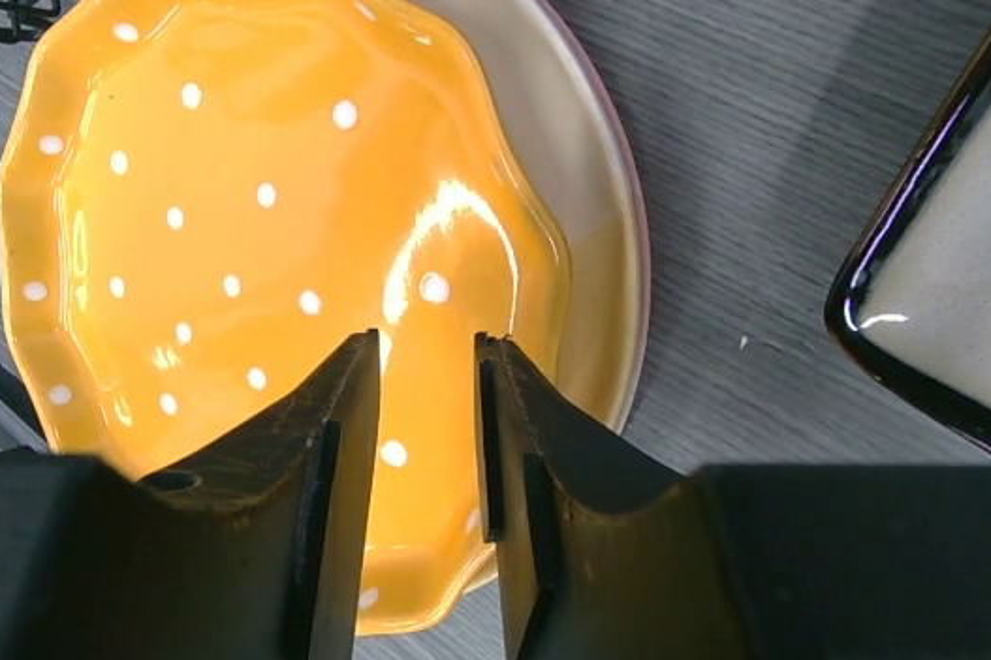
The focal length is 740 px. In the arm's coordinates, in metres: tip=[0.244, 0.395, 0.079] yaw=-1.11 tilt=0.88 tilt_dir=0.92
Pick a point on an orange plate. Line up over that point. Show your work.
Orange plate: at (256, 168)
Spot straight below the gripper: (496, 330)
Gap right in the picture ≈ -0.073 m
Gap up in the picture ≈ 0.040 m
Picture right, in the arm's axes = (cos(yaw), sin(yaw)) = (cos(-1.11), sin(-1.11)) = (0.445, -0.896)
Picture up, in the arm's axes = (-sin(yaw), cos(yaw)) = (0.896, 0.445)
Move = gap right × picture right + gap up × picture up = -0.073 × (0.445, -0.896) + 0.040 × (0.896, 0.445) = (0.003, 0.083) m
Goal = tip + move = (0.244, 0.395) + (0.003, 0.083) = (0.247, 0.478) m
Length of the move = √(0.003² + 0.083²) = 0.083 m
Already lined up (within 0.02 m)? 0.083 ≥ 0.02, so no
